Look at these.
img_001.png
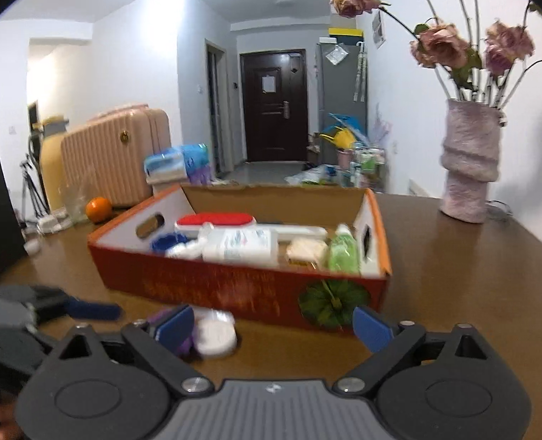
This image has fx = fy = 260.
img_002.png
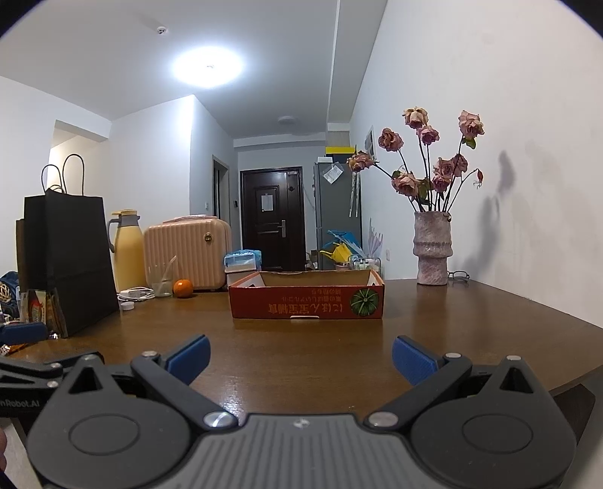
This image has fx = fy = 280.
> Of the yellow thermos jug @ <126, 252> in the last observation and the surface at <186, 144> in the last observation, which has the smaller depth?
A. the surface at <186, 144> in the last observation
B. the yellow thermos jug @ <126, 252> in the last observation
B. the yellow thermos jug @ <126, 252> in the last observation
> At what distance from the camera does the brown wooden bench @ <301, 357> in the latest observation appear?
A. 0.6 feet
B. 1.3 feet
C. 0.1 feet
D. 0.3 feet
B. 1.3 feet
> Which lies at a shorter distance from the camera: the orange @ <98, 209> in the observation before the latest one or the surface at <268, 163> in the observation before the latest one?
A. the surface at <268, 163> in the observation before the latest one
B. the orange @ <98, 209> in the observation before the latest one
B. the orange @ <98, 209> in the observation before the latest one
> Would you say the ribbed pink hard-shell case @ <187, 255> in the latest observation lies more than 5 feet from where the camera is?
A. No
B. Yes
A. No
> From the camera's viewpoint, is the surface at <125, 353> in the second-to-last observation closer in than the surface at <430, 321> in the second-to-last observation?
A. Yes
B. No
A. Yes
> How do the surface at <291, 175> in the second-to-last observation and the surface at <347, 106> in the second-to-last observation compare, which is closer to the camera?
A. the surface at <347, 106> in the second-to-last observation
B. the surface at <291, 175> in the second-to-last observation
A. the surface at <347, 106> in the second-to-last observation
